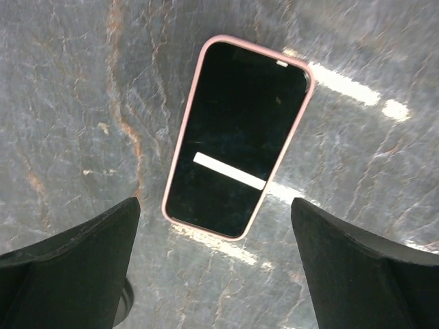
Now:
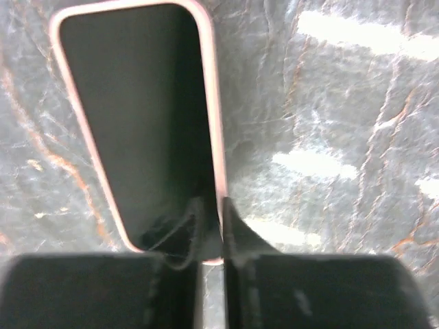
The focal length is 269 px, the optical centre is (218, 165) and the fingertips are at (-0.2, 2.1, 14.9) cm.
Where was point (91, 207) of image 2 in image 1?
[137, 173]
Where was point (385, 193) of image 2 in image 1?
[369, 204]
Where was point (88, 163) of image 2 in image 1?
[152, 136]
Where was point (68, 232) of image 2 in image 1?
[106, 192]
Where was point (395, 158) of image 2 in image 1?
[382, 180]
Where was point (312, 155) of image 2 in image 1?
[327, 166]
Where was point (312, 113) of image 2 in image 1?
[336, 136]
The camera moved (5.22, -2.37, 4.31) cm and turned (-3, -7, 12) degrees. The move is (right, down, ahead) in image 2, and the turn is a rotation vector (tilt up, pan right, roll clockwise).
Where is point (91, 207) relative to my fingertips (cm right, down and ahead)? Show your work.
In image 1: (137, 173)
Lens distortion: small
Without the rotation = (137, 173) rotated by (3, 7, -12) degrees = (173, 172)
Shift in x = 173 - 91 = 82 px
Pixels from centre = 173 - 218 = -45 px
Depth = (focal length * move right - pixels from centre * move ahead) / shift = (269 * 5.22 - (-45) * 4.31) / 82 = (1404.18 - (-193.95)) / 82 = 1598.13 / 82 = 19.5 cm
Right of the camera = (x - centre x) * depth / focal length = (91 - 218) * 19.5 / 269 = -9.2 cm
Down from the camera = (y - centre y) * depth / focal length = (207 - 165) * 19.5 / 269 = 3.0 cm
Offset = (right, down, depth) - fingertips = (-9.2, 3.0, 19.5) - (-0.2, 2.1, 14.9) = (-9.0, 0.9, 4.6) cm
Between the fingers? no
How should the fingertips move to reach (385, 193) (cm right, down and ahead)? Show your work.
In image 1: (369, 204)
Lens distortion: small
Without the rotation = (369, 204) rotated by (3, 7, -12) degrees = (419, 154)
Shift in y = 154 - 193 = -39 px
Pixels from centre = 154 - 165 = -11 px
Depth = (focal length * move down - pixels from centre * move ahead) / shift = (269 * (-2.37) - (-11) * 4.31) / (-39) = (-637.53 - (-47.41)) / (-39) = -590.12 / (-39) = 15.1 cm
Right of the camera = (x - centre x) * depth / focal length = (385 - 218) * 15.1 / 269 = 9.4 cm
Down from the camera = (y - centre y) * depth / focal length = (193 - 165) * 15.1 / 269 = 1.6 cm
Offset = (right, down, depth) - fingertips = (9.4, 1.6, 15.1) - (-0.2, 2.1, 14.9) = (9.6, -0.5, 0.2) cm
Between the fingers? no
